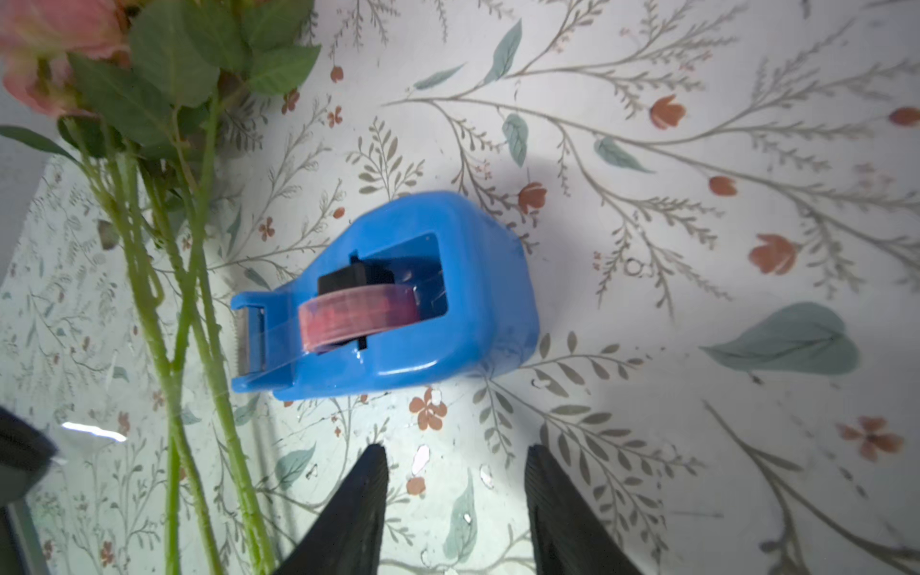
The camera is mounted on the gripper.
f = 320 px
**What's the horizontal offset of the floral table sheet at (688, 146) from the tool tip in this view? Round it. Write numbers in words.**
eight centimetres right

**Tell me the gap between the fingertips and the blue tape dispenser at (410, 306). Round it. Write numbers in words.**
five centimetres

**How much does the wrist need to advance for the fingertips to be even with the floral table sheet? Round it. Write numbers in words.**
six centimetres

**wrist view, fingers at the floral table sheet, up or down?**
up

